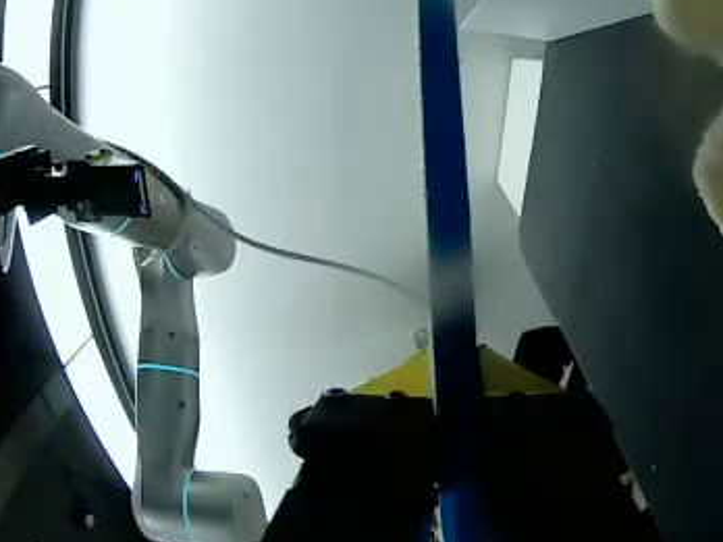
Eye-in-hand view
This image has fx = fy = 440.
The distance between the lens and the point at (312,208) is 67 inches.
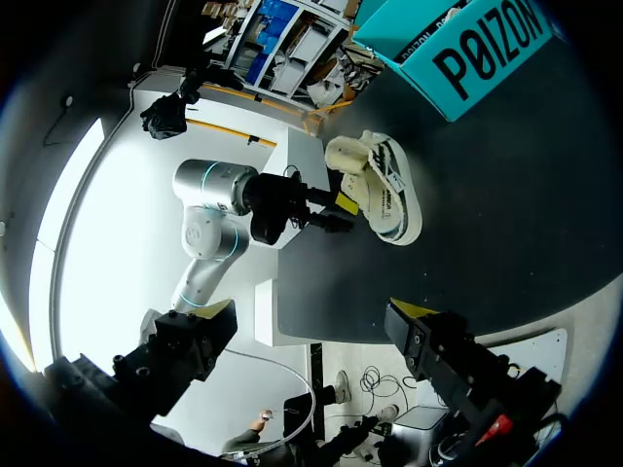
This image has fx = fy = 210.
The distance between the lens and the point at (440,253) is 11 inches.
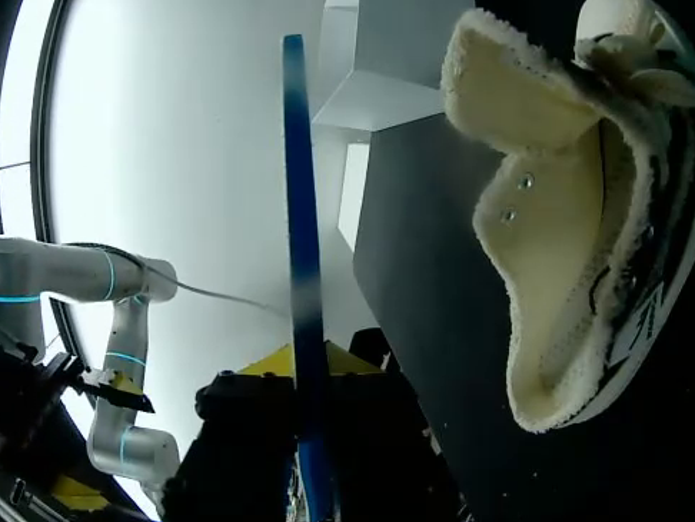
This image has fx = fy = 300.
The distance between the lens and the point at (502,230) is 5 inches.
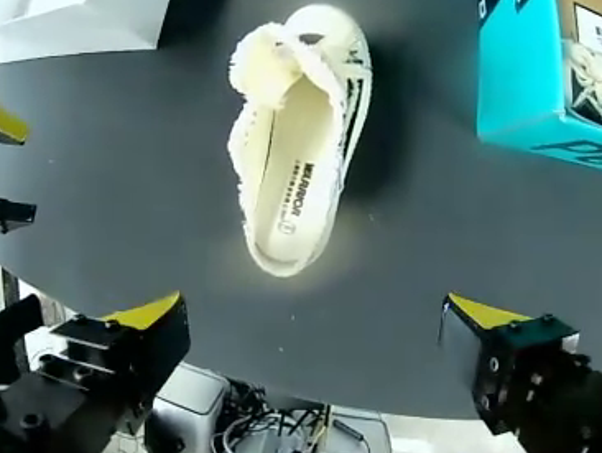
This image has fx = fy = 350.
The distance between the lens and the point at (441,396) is 14 inches.
